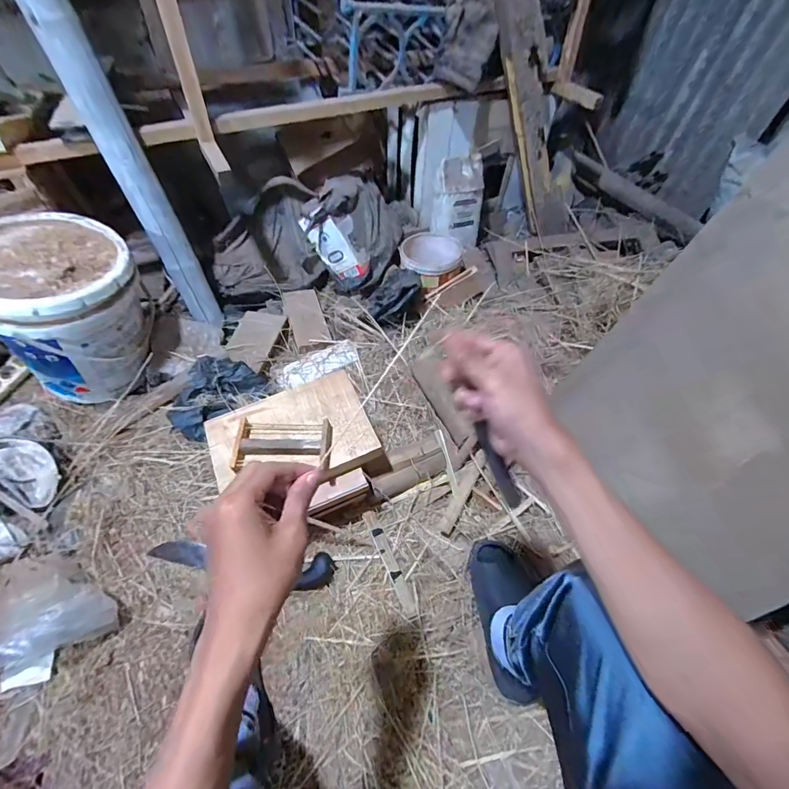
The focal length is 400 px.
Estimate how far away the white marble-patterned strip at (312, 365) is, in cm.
108.8
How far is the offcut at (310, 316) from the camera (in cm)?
120.0
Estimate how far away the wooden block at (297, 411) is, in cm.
75.3
